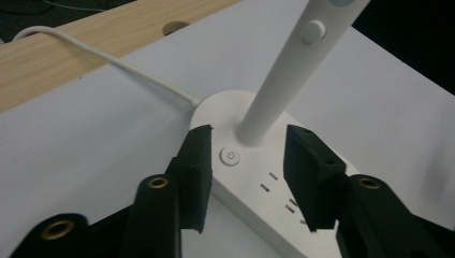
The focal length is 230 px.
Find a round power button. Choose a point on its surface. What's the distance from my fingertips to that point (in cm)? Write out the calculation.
Where the fingertips would meet: pixel (247, 144), depth ≈ 11.4 cm
Round power button: pixel (231, 156), depth ≈ 18.3 cm
Forward = object depth − fingertip depth = 18.3 − 11.4 = 6.9 cm
Right of the fingertips ≈ -0.7 cm
Down from the fingertips ≈ 1.4 cm
Total distance = √(forward² + right² + down²) = √(6.9² + (-0.7)² + 1.4²) = 7.1 cm
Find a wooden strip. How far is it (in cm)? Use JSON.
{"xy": [108, 37], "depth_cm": 28.0}
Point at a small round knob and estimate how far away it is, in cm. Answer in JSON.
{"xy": [313, 30], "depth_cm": 10.2}
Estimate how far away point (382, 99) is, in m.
0.318
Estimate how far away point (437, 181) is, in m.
0.268
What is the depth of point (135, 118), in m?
0.215
